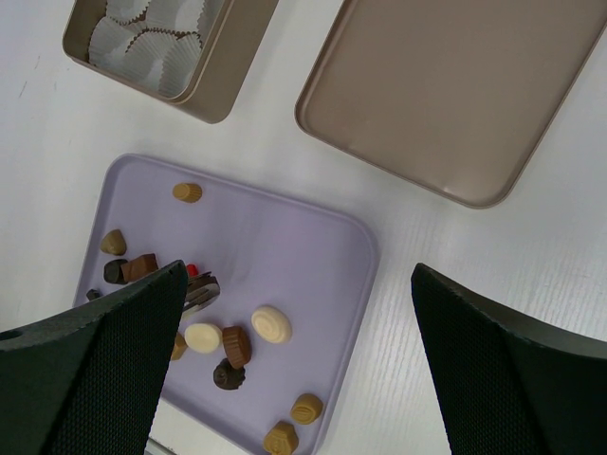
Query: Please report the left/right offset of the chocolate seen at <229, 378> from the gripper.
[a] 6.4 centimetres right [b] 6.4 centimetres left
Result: [b] 6.4 centimetres left
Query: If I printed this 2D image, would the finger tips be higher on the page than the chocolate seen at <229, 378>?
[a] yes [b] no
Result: [a] yes
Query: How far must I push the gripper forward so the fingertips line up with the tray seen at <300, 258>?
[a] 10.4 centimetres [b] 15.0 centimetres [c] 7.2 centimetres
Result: [a] 10.4 centimetres
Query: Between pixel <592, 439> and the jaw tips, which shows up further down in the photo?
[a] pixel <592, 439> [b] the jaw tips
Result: [a] pixel <592, 439>
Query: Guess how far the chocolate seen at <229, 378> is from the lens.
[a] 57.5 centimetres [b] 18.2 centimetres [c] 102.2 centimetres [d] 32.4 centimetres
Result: [d] 32.4 centimetres
